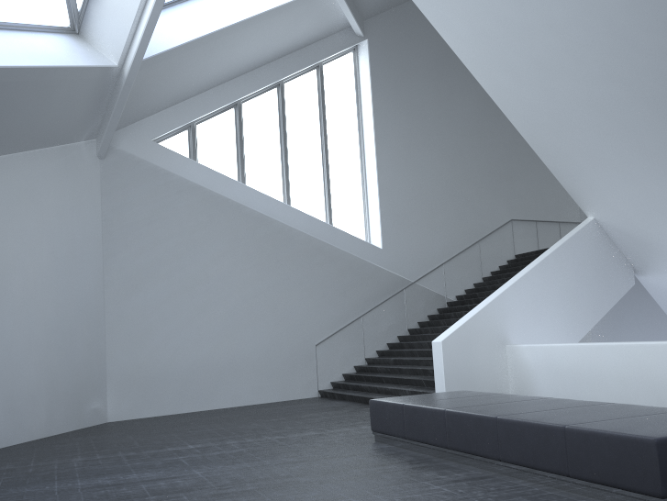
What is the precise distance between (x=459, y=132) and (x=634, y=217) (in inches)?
336

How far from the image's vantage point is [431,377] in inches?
648

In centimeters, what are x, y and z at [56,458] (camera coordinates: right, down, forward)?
(-395, 297, 1185)

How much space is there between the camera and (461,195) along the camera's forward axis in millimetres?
23808

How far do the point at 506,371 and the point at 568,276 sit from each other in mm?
3066

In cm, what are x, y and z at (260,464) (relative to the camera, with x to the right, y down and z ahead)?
(-88, 257, 984)

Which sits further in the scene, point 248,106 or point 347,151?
point 347,151

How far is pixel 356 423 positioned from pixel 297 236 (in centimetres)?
762

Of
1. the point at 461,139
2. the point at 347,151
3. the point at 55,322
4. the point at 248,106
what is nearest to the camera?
the point at 55,322

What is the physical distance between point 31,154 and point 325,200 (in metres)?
8.31

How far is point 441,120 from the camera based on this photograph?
2374 centimetres

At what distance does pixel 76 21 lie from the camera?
51.4 feet

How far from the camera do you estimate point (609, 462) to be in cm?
643

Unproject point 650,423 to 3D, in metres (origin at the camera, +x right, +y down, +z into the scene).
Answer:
(2.66, 1.45, 6.75)

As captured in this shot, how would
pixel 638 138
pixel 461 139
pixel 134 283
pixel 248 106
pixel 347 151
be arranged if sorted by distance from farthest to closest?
1. pixel 461 139
2. pixel 347 151
3. pixel 248 106
4. pixel 134 283
5. pixel 638 138

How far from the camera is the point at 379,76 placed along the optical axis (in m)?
22.6

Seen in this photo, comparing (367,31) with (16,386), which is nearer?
(16,386)

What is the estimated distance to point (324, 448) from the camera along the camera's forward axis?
10866 mm

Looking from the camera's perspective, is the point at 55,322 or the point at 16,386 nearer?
the point at 16,386

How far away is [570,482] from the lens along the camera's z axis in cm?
696

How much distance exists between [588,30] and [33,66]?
8.75 m

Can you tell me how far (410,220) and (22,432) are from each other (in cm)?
1185

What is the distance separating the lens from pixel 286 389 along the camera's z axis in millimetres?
19671
